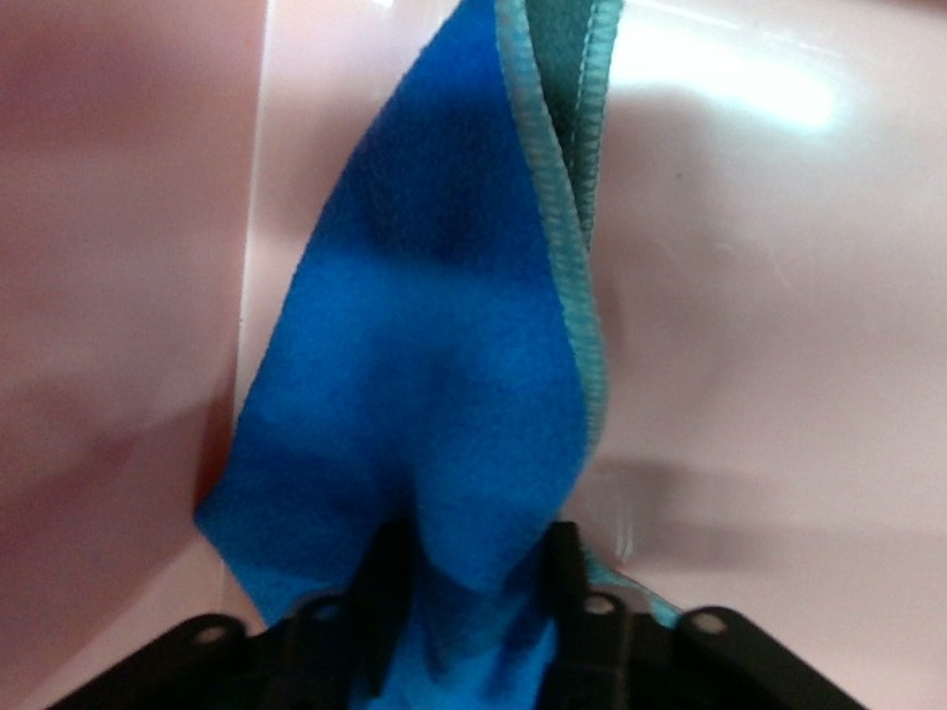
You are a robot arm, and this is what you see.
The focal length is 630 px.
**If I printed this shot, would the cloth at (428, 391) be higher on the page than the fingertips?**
yes

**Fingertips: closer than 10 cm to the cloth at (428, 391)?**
yes

